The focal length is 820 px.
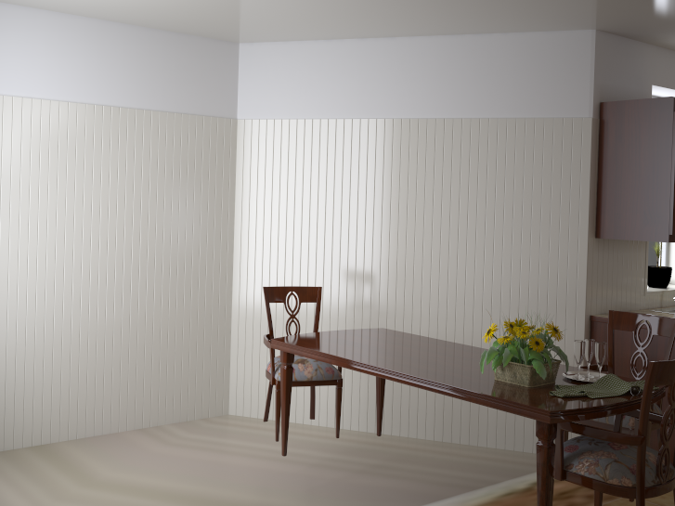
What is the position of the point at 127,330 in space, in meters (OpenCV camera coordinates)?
(-1.27, 0.46, 4.94)

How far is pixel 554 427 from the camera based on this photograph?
2815mm

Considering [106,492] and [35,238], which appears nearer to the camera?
[106,492]

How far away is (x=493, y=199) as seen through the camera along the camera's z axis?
4.88m

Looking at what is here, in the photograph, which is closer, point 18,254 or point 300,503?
point 300,503

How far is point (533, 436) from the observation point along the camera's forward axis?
192 inches

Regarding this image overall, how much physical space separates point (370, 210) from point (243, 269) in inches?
37.2

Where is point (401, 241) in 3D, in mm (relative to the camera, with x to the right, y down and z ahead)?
(392, -70, 5054)

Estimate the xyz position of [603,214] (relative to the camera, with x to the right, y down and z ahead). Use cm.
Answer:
(151, -22, 474)

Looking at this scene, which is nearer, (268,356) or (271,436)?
(271,436)

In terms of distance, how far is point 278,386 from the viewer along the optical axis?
13.7ft

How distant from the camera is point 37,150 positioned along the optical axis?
450 centimetres

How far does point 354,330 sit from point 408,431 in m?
1.14

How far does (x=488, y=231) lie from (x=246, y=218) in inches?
61.5

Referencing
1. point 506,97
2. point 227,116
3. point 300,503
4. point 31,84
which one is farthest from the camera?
point 227,116

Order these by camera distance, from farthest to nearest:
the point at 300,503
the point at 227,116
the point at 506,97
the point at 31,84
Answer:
the point at 227,116
the point at 506,97
the point at 31,84
the point at 300,503

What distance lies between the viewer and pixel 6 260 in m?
4.44

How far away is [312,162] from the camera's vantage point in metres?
5.20

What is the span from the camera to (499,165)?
4.85 metres

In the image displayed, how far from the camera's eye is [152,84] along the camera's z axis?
16.2 ft

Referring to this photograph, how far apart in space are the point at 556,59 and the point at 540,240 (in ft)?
3.42

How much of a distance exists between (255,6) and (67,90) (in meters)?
1.21

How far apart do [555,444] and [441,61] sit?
271cm
